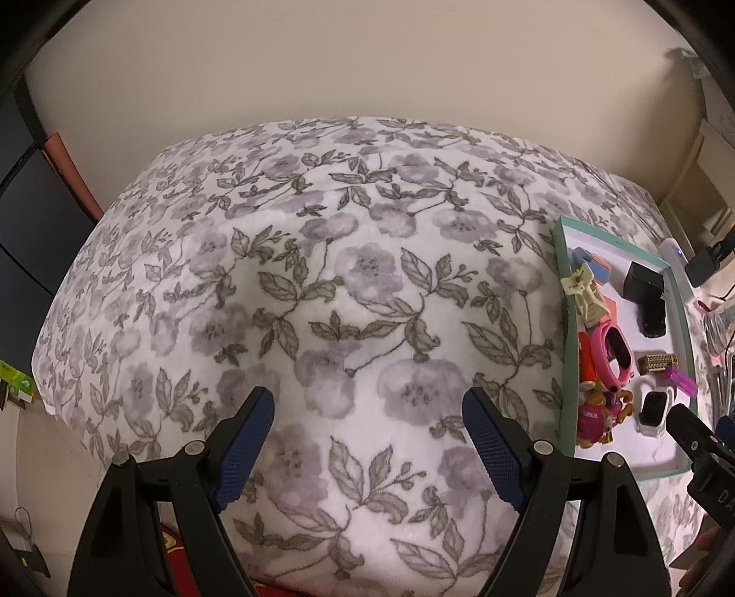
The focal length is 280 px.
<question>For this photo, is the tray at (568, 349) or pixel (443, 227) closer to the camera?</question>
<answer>The tray at (568, 349) sits closer.</answer>
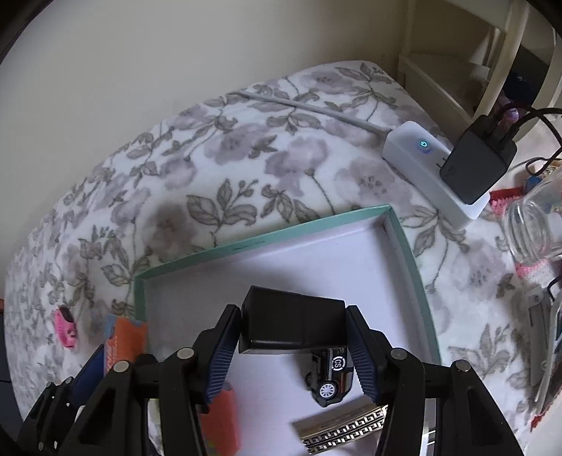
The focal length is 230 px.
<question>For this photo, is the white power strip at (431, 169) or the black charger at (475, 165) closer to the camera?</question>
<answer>The black charger sits closer.</answer>
